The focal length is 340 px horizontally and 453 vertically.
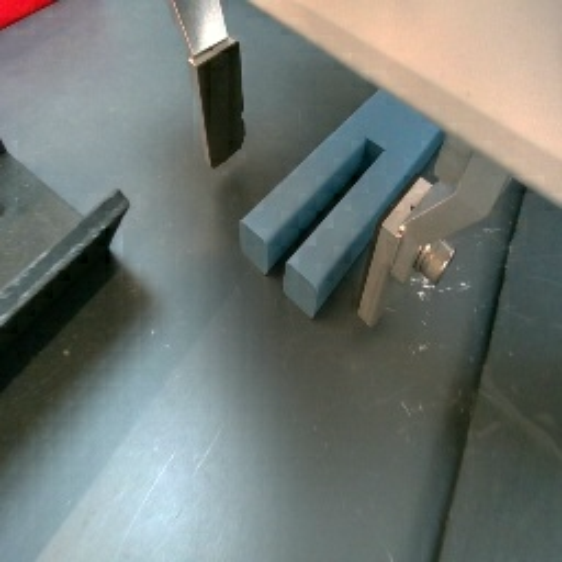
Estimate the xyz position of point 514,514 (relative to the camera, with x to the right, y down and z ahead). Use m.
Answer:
(0.060, 0.044, 0.085)

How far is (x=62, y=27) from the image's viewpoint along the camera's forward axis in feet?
0.810

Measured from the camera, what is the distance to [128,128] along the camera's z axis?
0.192 meters

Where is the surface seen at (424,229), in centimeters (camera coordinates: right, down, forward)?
(4.4, -1.1, 10.1)

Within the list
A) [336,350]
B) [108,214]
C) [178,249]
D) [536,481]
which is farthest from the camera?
[178,249]

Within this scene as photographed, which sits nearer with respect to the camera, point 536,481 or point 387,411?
point 536,481

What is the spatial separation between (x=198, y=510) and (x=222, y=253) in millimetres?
78

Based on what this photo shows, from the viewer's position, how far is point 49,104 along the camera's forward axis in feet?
0.656

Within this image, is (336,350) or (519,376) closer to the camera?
(519,376)

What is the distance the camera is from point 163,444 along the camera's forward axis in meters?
0.111

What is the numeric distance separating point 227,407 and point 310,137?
0.413 ft

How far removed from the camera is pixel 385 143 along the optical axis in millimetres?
169

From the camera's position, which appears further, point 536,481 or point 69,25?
point 69,25

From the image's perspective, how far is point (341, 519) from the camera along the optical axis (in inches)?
4.05

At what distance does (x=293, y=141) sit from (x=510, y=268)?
0.115m

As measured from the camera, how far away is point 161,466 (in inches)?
4.25

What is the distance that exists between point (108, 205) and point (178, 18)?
6.6 cm

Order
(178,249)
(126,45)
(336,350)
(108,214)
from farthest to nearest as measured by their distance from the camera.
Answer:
(126,45)
(178,249)
(336,350)
(108,214)

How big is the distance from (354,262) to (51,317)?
0.124 metres

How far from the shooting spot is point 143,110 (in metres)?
0.200

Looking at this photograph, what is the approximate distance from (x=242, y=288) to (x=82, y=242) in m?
0.060

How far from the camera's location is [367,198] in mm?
149

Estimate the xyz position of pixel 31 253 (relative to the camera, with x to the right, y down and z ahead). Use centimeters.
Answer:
(-9.8, -0.8, 13.8)
